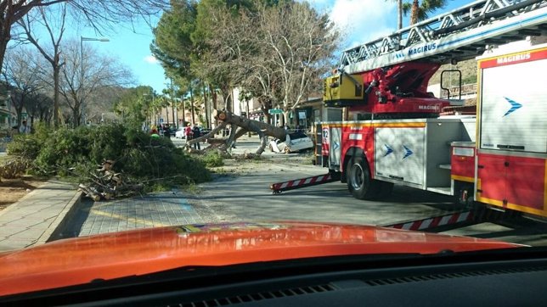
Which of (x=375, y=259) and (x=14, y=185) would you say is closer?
(x=375, y=259)

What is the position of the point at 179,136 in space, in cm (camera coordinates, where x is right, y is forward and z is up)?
(-1255, 6425, 221)

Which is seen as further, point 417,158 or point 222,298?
point 417,158

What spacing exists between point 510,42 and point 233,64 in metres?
24.9

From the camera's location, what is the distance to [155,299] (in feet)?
6.40

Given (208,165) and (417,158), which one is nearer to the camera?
(417,158)

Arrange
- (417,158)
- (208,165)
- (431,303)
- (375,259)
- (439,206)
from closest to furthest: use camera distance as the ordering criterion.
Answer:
(431,303)
(375,259)
(417,158)
(439,206)
(208,165)

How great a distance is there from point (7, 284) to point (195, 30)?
4053 cm

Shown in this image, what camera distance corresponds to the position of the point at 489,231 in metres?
7.96

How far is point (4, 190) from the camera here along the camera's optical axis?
12211 millimetres

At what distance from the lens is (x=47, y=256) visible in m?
2.86

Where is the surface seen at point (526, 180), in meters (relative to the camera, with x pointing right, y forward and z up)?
(3.37, 6.41, -0.36)

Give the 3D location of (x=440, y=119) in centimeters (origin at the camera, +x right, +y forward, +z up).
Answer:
(299, 860, 62)

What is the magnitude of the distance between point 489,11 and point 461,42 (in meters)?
0.83

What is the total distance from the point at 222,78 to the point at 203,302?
37.0 meters

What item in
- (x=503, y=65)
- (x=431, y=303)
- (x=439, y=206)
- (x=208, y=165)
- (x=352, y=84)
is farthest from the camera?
(x=208, y=165)

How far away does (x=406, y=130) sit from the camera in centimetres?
907

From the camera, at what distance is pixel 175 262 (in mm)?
2410

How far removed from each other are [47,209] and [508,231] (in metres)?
8.55

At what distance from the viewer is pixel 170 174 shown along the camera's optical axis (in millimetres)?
14461

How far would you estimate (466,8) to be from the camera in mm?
9930

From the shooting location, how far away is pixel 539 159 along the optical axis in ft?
20.3

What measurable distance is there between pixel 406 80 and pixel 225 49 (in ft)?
74.0
